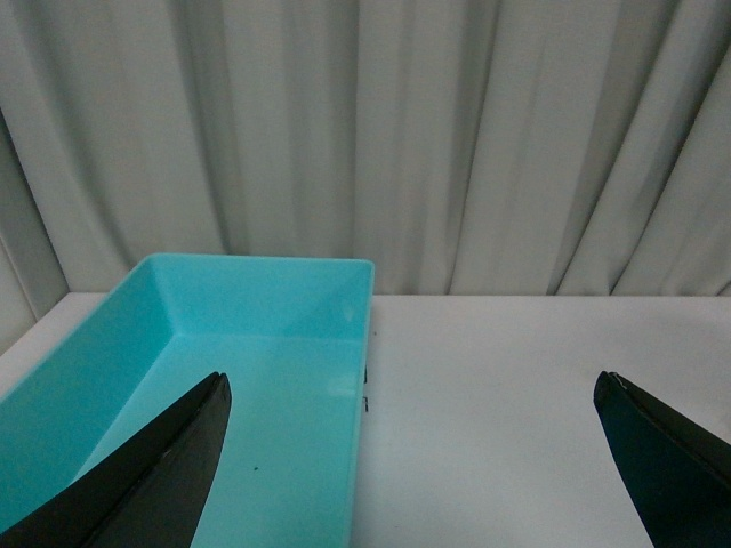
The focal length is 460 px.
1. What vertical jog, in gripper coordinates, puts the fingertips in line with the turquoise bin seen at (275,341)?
down 9.6 inches
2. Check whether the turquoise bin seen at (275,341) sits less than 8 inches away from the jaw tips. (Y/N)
N
